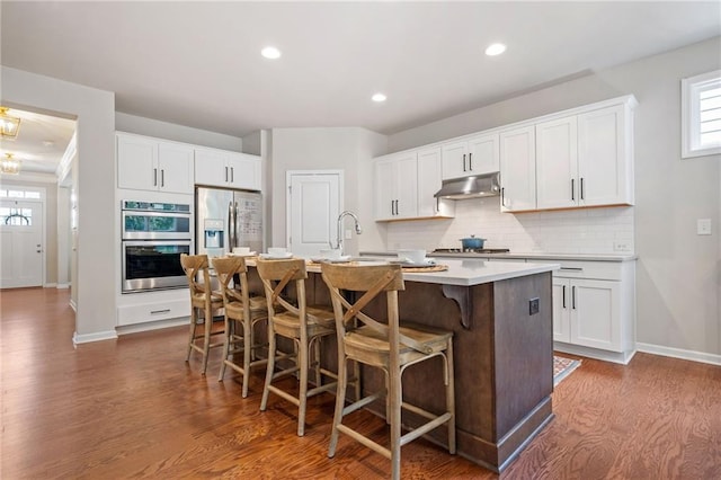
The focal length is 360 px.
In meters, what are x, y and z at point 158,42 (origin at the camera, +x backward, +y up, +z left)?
(-3.05, 1.67, 1.71)

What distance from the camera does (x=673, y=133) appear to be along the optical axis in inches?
127

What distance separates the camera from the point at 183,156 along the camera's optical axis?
15.6 feet

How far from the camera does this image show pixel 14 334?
433cm

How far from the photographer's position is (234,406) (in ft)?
7.70

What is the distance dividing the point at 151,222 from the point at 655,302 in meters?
5.50

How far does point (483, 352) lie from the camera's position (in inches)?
66.8

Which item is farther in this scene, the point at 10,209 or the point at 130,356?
the point at 10,209

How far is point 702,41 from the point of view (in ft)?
10.2

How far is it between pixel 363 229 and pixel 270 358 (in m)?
3.27

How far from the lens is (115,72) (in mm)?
3617

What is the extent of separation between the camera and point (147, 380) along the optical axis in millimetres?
2811

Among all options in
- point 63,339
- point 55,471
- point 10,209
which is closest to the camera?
point 55,471

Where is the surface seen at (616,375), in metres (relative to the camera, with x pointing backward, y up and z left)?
(-2.80, -1.06, -1.99)

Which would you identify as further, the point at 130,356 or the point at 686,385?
the point at 130,356

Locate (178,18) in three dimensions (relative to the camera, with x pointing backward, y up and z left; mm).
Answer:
(-2736, 1681, 1381)

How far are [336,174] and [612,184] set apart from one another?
339cm

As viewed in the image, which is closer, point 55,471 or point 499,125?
point 55,471

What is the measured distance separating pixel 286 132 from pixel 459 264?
3955 millimetres

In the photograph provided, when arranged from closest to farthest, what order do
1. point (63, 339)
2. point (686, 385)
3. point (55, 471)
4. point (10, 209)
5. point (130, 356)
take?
point (55, 471) < point (686, 385) < point (130, 356) < point (63, 339) < point (10, 209)

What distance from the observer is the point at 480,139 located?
4266 millimetres

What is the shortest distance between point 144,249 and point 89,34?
237 cm

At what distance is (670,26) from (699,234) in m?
1.74
